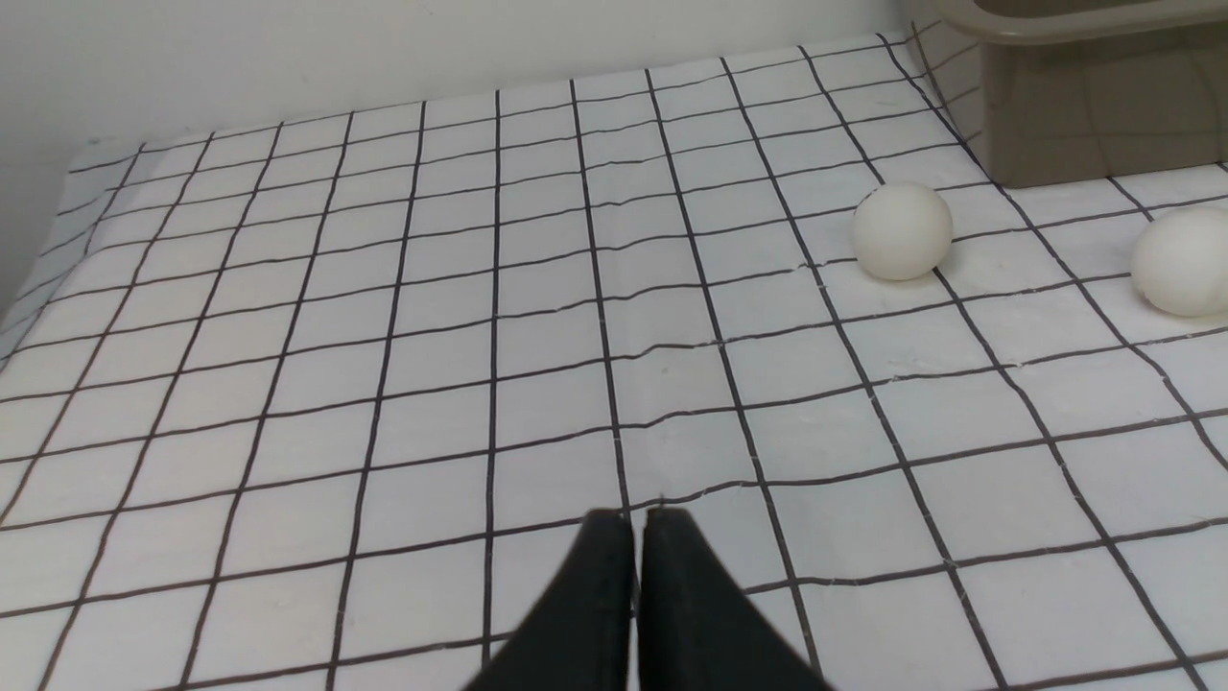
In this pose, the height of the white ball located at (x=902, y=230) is 3.6 cm.
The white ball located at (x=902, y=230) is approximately 3.9 cm in width.
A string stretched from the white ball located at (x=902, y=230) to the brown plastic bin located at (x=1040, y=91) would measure 8.3 cm.
